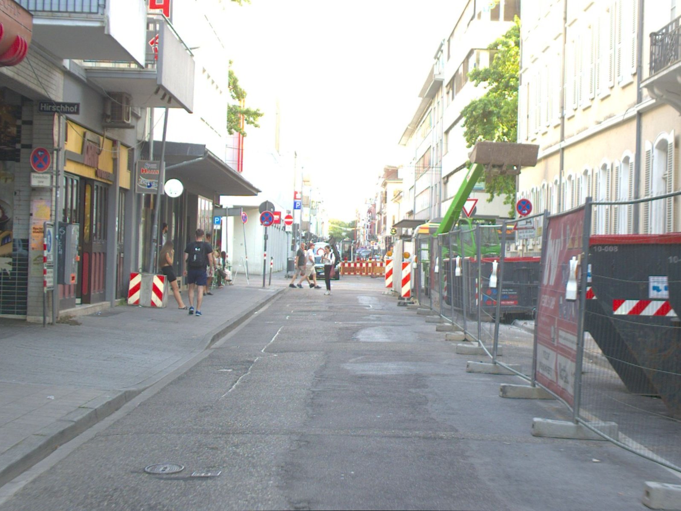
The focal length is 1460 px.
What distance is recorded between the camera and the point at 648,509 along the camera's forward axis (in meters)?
8.97

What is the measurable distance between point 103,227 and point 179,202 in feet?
34.5

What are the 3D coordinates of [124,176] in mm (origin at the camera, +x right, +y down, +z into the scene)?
(-4621, -1685, 31242)

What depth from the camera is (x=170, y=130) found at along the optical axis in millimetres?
36074

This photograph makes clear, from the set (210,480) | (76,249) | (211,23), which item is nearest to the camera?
(210,480)

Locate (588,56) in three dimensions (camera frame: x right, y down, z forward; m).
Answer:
(7.50, -5.97, 44.06)

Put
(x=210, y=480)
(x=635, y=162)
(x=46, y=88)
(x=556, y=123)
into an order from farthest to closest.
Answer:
(x=556, y=123) > (x=635, y=162) > (x=46, y=88) > (x=210, y=480)

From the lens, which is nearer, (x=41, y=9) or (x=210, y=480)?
(x=210, y=480)

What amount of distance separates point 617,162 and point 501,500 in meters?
29.8

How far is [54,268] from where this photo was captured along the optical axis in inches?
941

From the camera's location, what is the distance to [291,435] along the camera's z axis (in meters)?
12.1

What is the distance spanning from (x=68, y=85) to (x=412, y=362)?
7816mm

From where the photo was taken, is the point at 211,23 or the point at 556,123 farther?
the point at 556,123

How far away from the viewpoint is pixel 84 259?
2485 centimetres

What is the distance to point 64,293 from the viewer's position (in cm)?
2446

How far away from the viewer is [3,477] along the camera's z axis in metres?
9.51

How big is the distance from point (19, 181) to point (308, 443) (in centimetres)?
1471

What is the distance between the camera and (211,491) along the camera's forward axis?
9.23 meters

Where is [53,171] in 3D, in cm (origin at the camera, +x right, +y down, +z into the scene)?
(-479, -139, 2443)

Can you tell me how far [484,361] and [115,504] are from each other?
13.9 meters

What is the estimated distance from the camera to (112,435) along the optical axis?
40.6ft

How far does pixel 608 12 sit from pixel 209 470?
31.8 m
